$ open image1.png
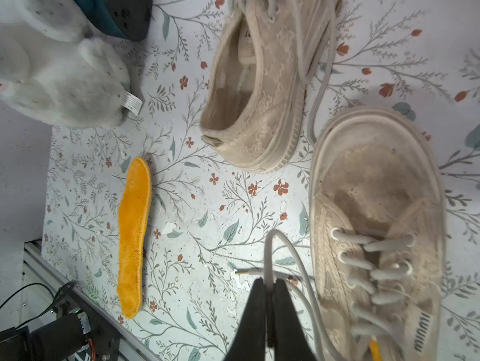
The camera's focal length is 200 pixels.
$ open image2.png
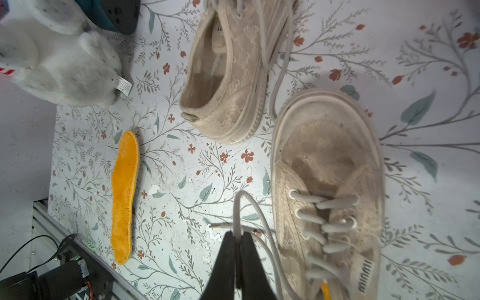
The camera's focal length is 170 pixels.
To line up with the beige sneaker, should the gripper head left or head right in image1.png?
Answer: Right.
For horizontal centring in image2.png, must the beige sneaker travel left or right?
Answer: Left.
